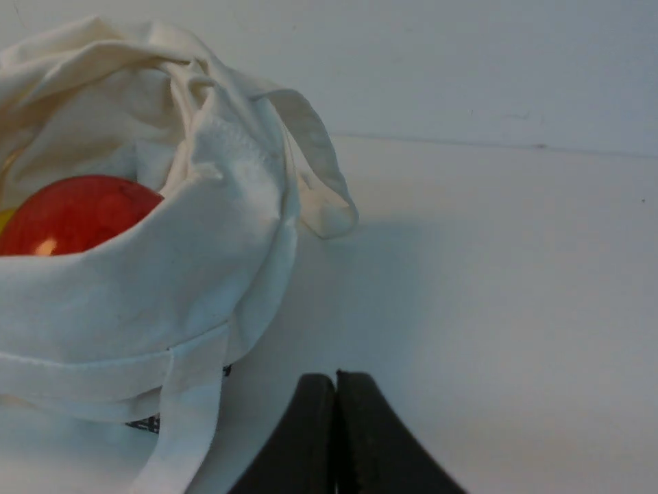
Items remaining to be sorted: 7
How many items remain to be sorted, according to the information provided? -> 7 items
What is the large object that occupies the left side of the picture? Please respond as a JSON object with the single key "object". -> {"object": "white fabric bag"}
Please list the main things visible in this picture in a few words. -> White fabric bag, red rounded object, black gripper, white surface
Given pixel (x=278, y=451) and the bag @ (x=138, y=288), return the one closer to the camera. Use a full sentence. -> Between pixel (x=278, y=451) and the bag @ (x=138, y=288), the one that comes first in depth is pixel (x=278, y=451).
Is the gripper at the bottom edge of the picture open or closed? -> Closed
